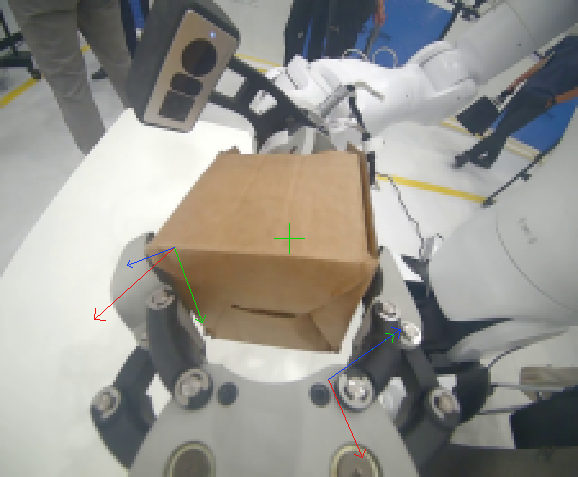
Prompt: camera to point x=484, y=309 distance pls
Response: 33.2 centimeters or so.

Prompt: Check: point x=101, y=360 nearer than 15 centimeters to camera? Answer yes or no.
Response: no

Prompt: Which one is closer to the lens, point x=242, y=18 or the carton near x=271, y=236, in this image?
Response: The carton near x=271, y=236, I think.

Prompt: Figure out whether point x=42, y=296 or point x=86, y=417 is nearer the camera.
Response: The nearer one is point x=86, y=417.

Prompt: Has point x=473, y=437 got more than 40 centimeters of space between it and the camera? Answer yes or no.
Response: yes

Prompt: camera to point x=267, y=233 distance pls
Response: Point x=267, y=233 sits about 8.1 centimeters away.

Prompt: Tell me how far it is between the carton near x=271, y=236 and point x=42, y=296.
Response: 40.0 centimeters or so.

